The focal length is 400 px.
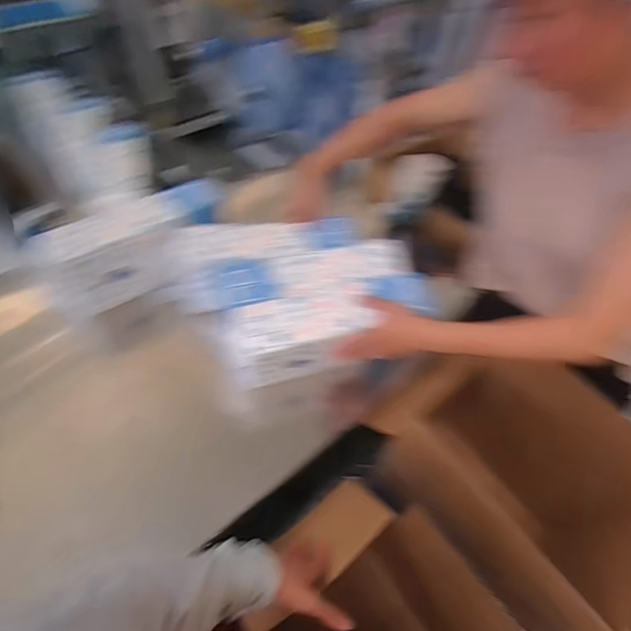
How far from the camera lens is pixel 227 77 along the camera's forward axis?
2010 millimetres

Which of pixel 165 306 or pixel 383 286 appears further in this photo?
pixel 165 306

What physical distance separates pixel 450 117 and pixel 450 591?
36.05 inches

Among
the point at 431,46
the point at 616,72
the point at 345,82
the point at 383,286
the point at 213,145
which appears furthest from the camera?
the point at 213,145

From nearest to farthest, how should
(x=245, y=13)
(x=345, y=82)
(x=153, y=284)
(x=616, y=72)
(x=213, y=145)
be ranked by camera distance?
(x=616, y=72) < (x=153, y=284) < (x=345, y=82) < (x=245, y=13) < (x=213, y=145)

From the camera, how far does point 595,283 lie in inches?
20.48

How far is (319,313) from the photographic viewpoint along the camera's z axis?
644mm

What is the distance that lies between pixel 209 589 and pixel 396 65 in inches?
53.90

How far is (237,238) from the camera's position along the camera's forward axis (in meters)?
0.73

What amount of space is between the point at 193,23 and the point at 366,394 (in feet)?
6.81

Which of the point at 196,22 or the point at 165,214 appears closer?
the point at 165,214

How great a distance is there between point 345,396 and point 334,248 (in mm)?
297

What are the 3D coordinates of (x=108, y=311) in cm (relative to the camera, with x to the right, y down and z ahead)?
(-41.3, -0.8, 79.5)

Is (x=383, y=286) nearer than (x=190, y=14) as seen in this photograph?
Yes

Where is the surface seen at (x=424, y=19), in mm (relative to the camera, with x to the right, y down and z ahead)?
(302, -819, 1102)

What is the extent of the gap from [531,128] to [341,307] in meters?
0.36

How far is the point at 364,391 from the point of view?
0.81m

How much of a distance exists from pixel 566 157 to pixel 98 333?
0.86 m

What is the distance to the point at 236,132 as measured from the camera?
87.47 inches

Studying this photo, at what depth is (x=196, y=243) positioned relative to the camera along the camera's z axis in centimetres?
70.8

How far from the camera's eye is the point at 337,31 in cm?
129.2

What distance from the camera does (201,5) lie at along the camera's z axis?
186.8cm

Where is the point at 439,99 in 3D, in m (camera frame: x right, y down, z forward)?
(0.224, -0.389, 0.719)
